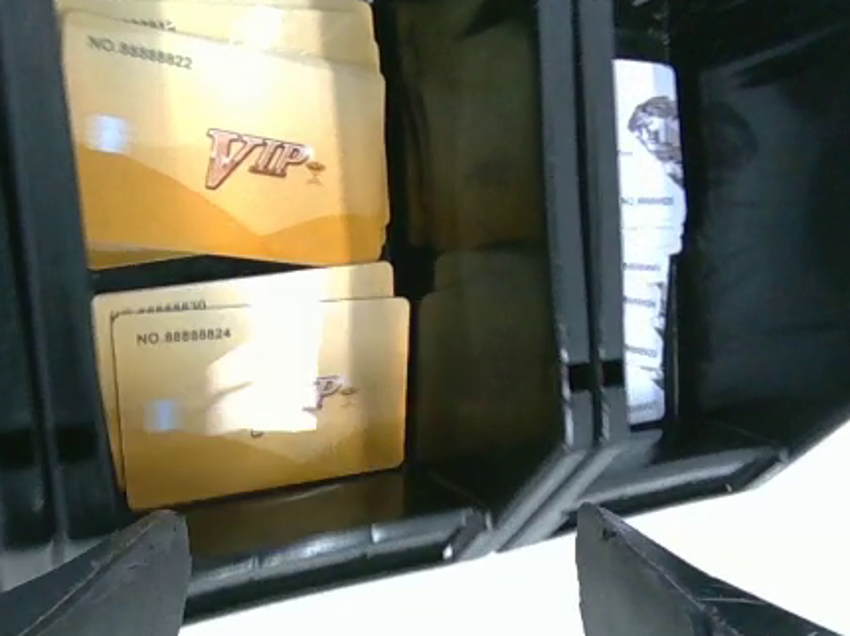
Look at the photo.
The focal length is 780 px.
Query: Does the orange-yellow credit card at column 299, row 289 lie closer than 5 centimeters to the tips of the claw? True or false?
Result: False
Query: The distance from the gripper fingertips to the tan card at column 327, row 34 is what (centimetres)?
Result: 14.4
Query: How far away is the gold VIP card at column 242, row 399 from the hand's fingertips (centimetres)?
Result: 7.5
